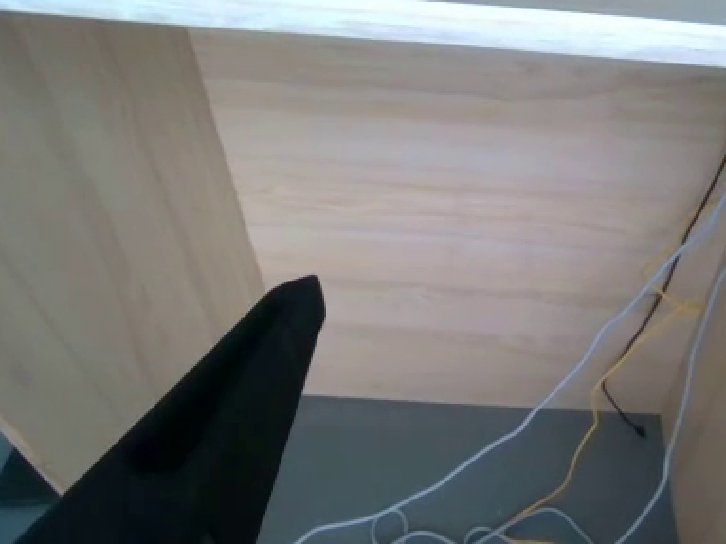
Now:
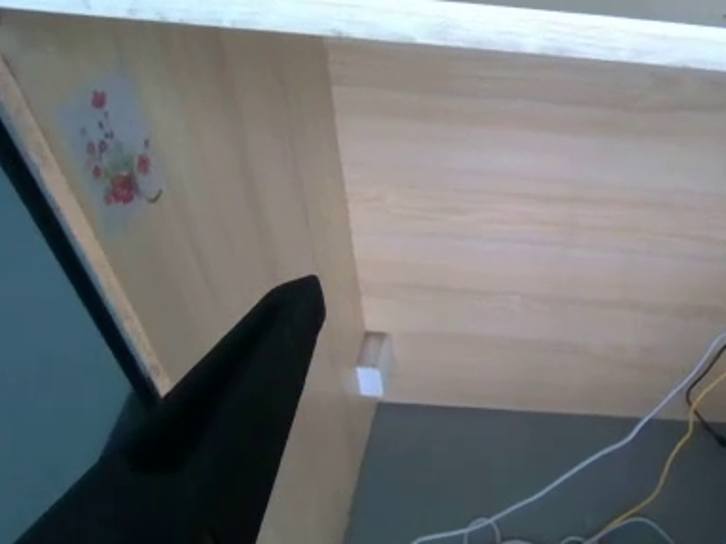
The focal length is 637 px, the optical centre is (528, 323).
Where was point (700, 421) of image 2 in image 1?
[617, 412]
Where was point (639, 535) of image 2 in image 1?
[548, 525]
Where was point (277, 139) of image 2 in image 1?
[118, 124]
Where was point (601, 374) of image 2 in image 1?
[515, 365]
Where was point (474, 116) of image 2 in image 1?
[347, 105]
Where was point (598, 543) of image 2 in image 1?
[504, 533]
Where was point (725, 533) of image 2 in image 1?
[634, 524]
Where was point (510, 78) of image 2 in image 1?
[376, 67]
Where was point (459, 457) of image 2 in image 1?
[375, 447]
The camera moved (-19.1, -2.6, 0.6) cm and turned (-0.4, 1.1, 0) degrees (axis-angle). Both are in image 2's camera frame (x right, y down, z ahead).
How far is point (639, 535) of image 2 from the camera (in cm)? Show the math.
Match in image 1: (548, 525)
Lens distortion: small
With the camera's turn undone = (548, 525) rotated by (0.4, -1.1, 0) degrees = (536, 520)
Shift in x = 536 - 639 = -103 px
Pixels from centre = 536 - 528 = 8 px
Depth = (focal length * move right - pixels from centre * move ahead) / shift = (637 * (-19.1) - 8 * 0.6) / (-103) = (-12166.7 - 4.8) / (-103) = -12171.5 / (-103) = 118.2 cm
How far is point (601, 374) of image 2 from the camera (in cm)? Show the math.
Match in image 1: (515, 365)
Lens distortion: small
With the camera's turn undone = (515, 365) rotated by (0.4, -1.1, 0) degrees = (503, 361)
Shift in x = 503 - 601 = -98 px
Pixels from centre = 503 - 528 = -25 px
Depth = (focal length * move right - pixels from centre * move ahead) / shift = (637 * (-19.1) - (-25) * 0.6) / (-98) = (-12166.7 - (-15)) / (-98) = -12151.7 / (-98) = 124.0 cm
